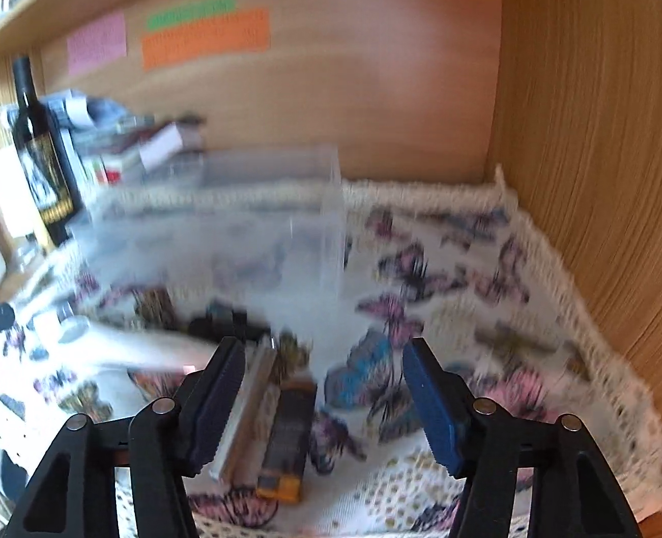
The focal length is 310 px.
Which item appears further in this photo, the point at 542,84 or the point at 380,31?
the point at 380,31

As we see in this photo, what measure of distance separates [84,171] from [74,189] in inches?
1.19

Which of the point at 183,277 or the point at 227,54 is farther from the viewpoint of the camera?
the point at 227,54

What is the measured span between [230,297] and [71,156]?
12.95 inches

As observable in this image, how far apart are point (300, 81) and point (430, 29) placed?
19.2cm

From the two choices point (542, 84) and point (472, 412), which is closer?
point (472, 412)

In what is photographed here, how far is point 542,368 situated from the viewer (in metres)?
0.174

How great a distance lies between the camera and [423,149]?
41.6 cm

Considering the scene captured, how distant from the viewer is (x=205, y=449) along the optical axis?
0.221 ft

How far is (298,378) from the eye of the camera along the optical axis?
19.7cm

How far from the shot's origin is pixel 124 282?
0.263 m

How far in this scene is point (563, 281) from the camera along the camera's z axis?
0.228 m

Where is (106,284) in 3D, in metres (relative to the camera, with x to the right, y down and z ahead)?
(-0.230, 0.016, 0.262)

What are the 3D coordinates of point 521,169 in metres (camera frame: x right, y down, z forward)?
(0.223, -0.115, 0.304)

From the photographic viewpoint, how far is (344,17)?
1.012 feet

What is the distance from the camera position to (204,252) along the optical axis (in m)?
0.266

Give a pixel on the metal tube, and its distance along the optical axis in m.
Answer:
[248, 413], 0.171 m

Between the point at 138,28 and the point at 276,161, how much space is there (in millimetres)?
332
